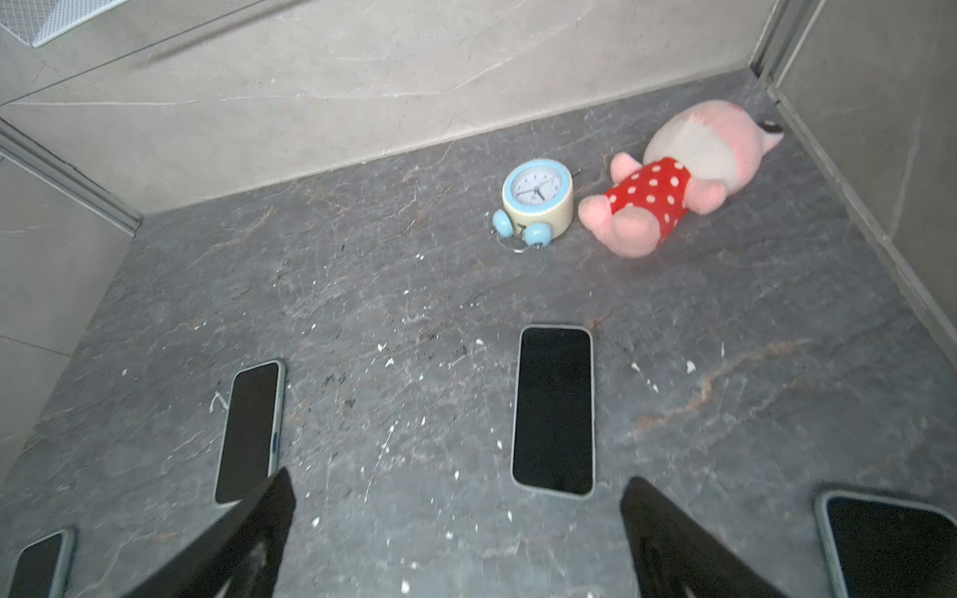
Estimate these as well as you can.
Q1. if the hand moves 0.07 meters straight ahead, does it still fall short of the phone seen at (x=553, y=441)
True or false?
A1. True.

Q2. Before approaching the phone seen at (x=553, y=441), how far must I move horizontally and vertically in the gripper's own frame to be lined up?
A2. You'd move 93 millimeters right and 167 millimeters down.

